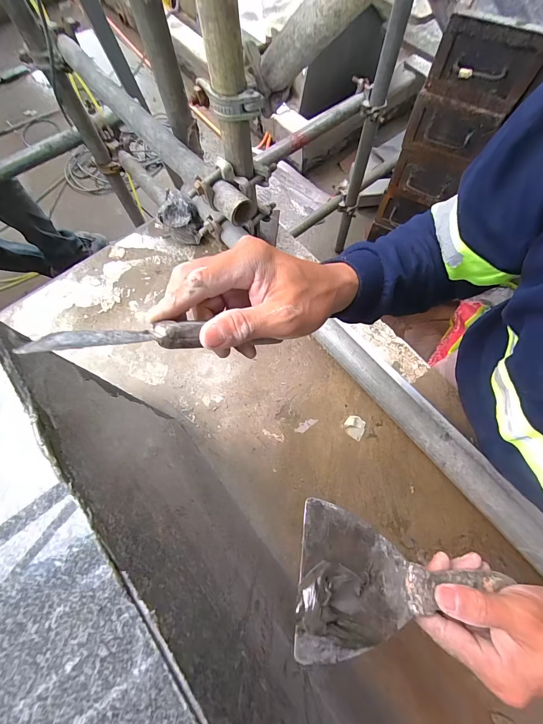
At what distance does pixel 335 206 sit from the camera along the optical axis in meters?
1.40

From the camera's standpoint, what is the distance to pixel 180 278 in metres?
0.23

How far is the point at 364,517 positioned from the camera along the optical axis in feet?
1.74

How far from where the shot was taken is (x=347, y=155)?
187.0cm

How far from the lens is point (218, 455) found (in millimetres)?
557

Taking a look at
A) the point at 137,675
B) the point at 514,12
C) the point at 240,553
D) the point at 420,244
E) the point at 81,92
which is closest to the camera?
the point at 137,675

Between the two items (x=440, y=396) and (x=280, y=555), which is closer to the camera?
(x=280, y=555)

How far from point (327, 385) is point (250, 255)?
0.43m

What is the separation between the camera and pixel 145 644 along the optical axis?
0.14 meters

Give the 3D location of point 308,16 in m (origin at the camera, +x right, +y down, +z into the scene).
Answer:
(0.040, -0.379, 0.345)

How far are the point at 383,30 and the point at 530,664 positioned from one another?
2.20 m

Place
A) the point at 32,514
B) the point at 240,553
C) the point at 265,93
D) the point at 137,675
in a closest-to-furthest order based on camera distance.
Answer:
1. the point at 137,675
2. the point at 32,514
3. the point at 240,553
4. the point at 265,93

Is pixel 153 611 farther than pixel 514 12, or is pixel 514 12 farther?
pixel 514 12

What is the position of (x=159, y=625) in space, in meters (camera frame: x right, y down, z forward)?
(-0.054, 0.127, 0.153)

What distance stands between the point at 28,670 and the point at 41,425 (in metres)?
0.11

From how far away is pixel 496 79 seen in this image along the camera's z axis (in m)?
0.70

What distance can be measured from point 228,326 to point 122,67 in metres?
1.47

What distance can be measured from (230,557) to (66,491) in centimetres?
21.1

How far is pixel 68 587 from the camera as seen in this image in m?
0.15

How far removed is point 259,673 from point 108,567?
138 millimetres

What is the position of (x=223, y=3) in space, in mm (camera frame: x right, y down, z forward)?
(-54, -406, 357)

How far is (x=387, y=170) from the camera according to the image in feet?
4.95

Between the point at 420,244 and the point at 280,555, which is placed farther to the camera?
the point at 280,555
